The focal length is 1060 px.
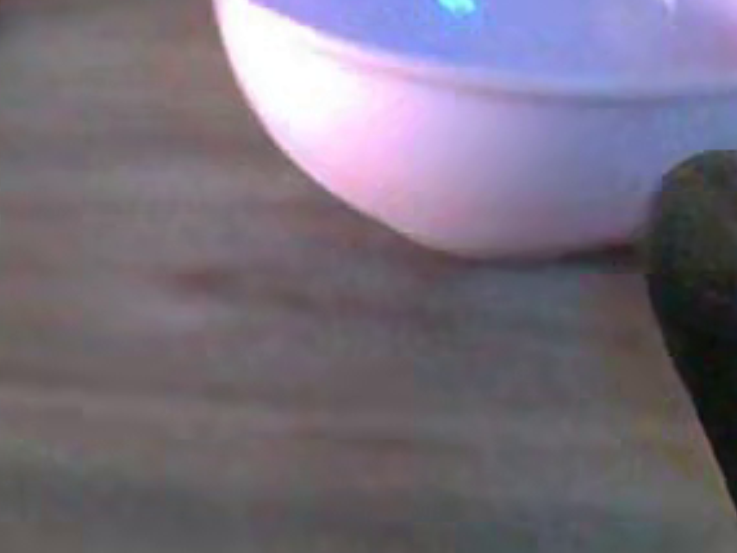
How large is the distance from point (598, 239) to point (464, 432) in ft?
0.164

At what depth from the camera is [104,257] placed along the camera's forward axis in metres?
0.228

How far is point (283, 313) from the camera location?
21.8cm

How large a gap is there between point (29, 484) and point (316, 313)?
6.8 centimetres

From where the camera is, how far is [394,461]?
0.618ft

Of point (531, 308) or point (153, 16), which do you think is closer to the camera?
point (531, 308)

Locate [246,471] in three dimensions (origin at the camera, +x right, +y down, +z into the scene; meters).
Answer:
(-0.021, 0.033, 0.184)

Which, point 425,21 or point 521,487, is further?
point 425,21

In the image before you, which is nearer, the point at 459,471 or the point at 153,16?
the point at 459,471

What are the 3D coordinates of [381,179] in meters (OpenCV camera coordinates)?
(0.002, -0.019, 0.204)

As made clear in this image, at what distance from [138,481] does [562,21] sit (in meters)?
0.168

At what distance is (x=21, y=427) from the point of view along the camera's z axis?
7.35 inches

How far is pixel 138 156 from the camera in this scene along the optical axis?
26.3 cm

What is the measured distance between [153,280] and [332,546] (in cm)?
7.7

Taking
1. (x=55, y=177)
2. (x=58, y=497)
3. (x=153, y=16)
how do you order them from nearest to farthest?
1. (x=58, y=497)
2. (x=55, y=177)
3. (x=153, y=16)

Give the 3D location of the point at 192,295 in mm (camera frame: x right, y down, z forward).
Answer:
(-37, 4, 220)

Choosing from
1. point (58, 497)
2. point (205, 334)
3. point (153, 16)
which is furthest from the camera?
point (153, 16)

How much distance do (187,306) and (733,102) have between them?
0.112m

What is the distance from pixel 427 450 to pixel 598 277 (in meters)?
0.066

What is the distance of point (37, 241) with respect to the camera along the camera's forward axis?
0.231 metres

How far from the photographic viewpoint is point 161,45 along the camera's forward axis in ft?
1.052

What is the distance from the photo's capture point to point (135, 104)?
0.287 metres

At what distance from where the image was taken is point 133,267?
227 millimetres
